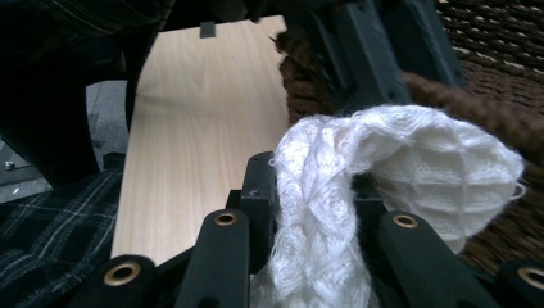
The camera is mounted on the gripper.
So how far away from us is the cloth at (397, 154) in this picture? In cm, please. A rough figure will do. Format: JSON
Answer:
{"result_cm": 8}
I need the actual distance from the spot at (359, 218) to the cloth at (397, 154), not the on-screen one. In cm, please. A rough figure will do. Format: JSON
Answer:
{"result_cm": 2}
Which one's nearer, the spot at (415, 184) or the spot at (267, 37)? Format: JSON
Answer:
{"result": "spot at (415, 184)"}
